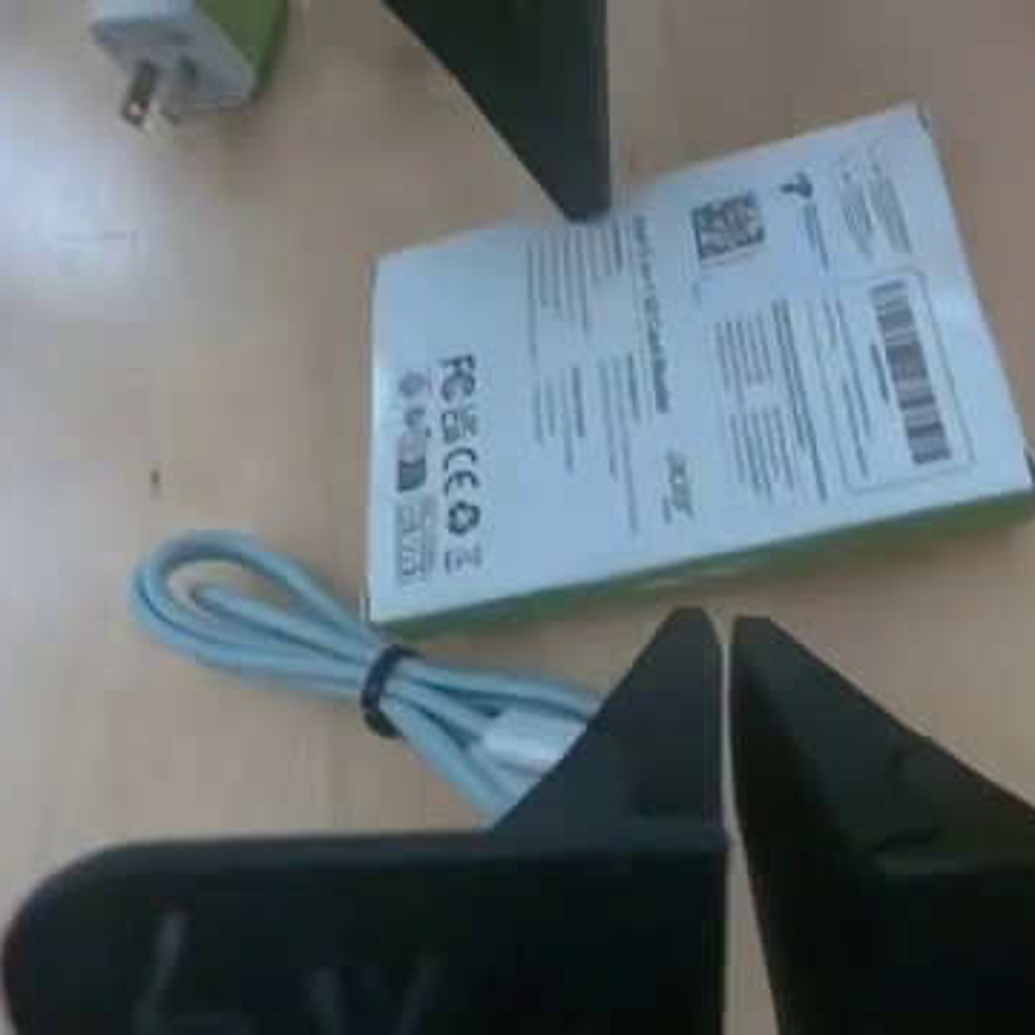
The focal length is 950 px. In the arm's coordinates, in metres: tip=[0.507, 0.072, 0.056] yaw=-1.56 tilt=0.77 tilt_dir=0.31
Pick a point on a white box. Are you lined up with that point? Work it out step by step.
White box: pixel (691, 383)
Where the gripper would land if it went straight down: (813, 742)
Gap right in the image ≈ -0.016 m
Gap up in the image ≈ 0.062 m
Image right, in the arm's axes = (cos(yaw), sin(yaw)) = (cos(-1.56), sin(-1.56)) = (0.011, -1.000)
Image up, in the arm's axes = (-sin(yaw), cos(yaw)) = (1.000, 0.011)
Move = gap right × image right + gap up × image up = -0.016 × (0.011, -1.000) + 0.062 × (1.000, 0.011) = (0.062, 0.017) m
Target = tip + move = (0.507, 0.072) + (0.062, 0.017) = (0.569, 0.089) m
Distance to move = √(0.062² + 0.017²) = 0.064 m
Lined up (within 0.02 m)? 0.064 ≥ 0.02, so no
